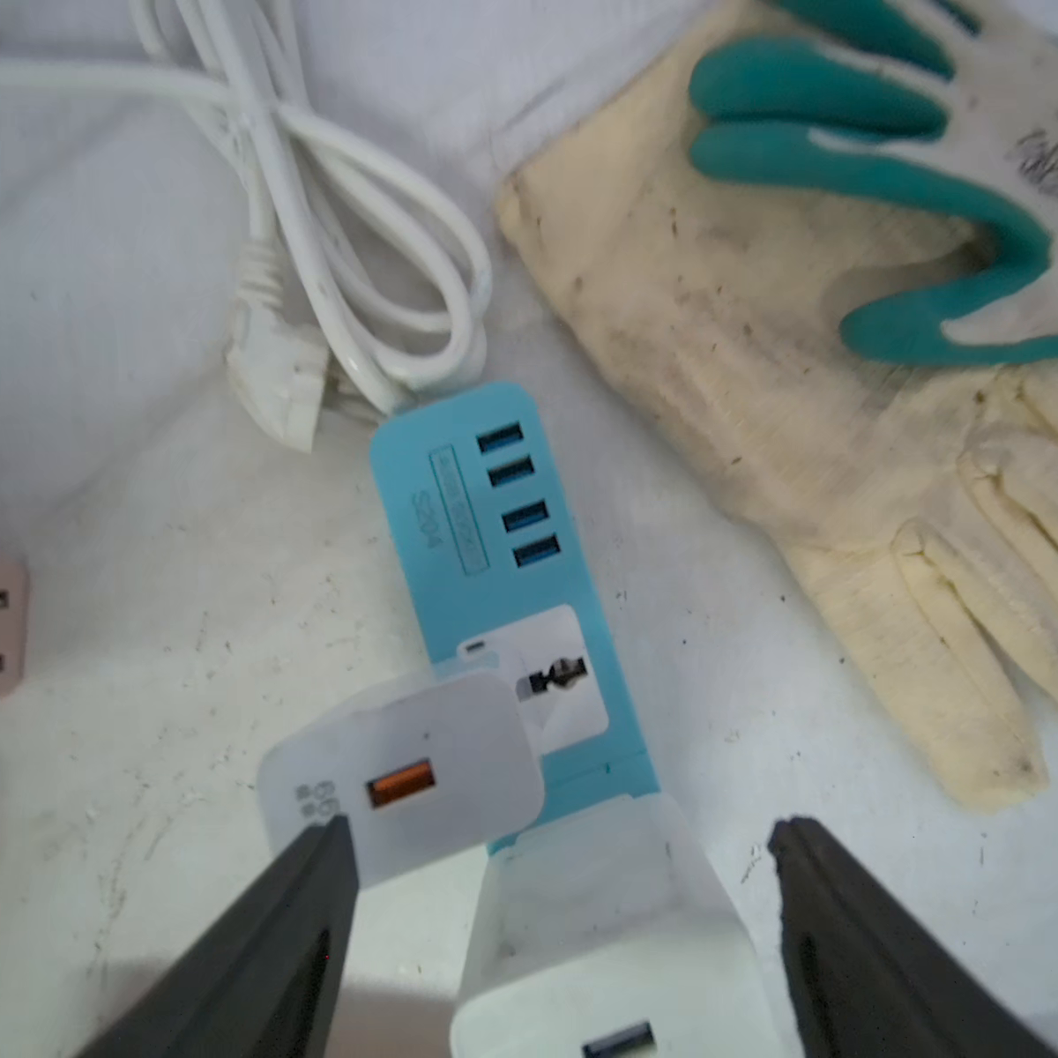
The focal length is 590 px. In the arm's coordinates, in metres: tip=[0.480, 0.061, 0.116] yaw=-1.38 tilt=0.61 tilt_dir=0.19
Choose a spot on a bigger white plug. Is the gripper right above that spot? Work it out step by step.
Bigger white plug: pixel (608, 960)
Spot straight below the gripper: (557, 759)
Gap right in the picture: about 0.009 m
Gap up in the picture: about -0.019 m
Picture right, in the arm's axes = (cos(yaw), sin(yaw)) = (cos(-1.38), sin(-1.38)) = (0.190, -0.982)
Picture up, in the arm's axes = (-sin(yaw), cos(yaw)) = (0.982, 0.190)
Move = gap right * picture right + gap up * picture up = 0.009 * (0.190, -0.982) + (-0.019) * (0.982, 0.190) = (-0.017, -0.012) m
Target = tip + move = (0.480, 0.061) + (-0.017, -0.012) = (0.463, 0.049) m
Distance to move = sqrt((-0.017)^2 + (-0.012)^2) = 0.021 m
Lined up (within 0.02 m)? 0.021 >= 0.02, so no
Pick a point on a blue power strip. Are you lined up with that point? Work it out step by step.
Blue power strip: pixel (462, 460)
Spot straight below the gripper: (557, 759)
Gap right in the picture: about -0.028 m
Gap up in the picture: about 0.076 m
Picture right, in the arm's axes = (cos(yaw), sin(yaw)) = (cos(-1.38), sin(-1.38)) = (0.190, -0.982)
Picture up, in the arm's axes = (-sin(yaw), cos(yaw)) = (0.982, 0.190)
Move = gap right * picture right + gap up * picture up = -0.028 * (0.190, -0.982) + 0.076 * (0.982, 0.190) = (0.069, 0.042) m
Target = tip + move = (0.480, 0.061) + (0.069, 0.042) = (0.549, 0.103) m
Distance to move = sqrt(0.069^2 + 0.042^2) = 0.081 m
Lined up (within 0.02 m)? 0.081 >= 0.02, so no
